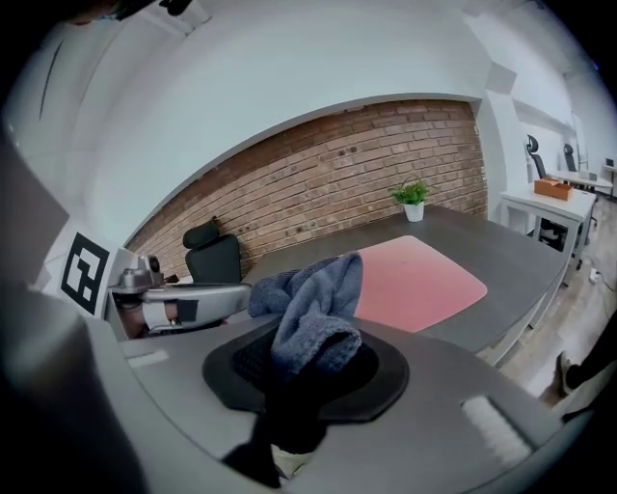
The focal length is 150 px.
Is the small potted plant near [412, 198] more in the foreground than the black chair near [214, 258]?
Yes

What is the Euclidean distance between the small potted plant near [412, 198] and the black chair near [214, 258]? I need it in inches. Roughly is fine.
Roughly 48 in in a straight line.

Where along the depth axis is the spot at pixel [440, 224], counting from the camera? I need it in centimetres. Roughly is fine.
The spot at pixel [440, 224] sits about 52 cm away.

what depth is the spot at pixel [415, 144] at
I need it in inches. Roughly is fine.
26 in.

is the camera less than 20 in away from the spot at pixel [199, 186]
No

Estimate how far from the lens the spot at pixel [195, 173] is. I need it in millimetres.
It's about 712 mm away.

